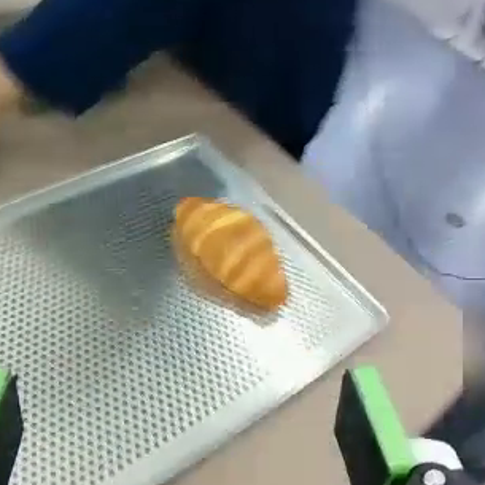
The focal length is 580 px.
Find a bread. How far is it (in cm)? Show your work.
Location: (231, 244)
Endpoints: (183, 201), (287, 297)
Span in pixels = √((287 - 183)² + (297 - 201)²) = 142 px
Actual span ≈ 13.6 cm
Depth = focal length · actual span / span in pixels = 580 · 13.6 / 142 = 55.5 cm
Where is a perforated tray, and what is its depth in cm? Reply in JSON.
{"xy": [61, 287], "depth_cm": 50.5}
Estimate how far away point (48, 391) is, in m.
0.433
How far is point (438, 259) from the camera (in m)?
1.821
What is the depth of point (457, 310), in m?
0.537
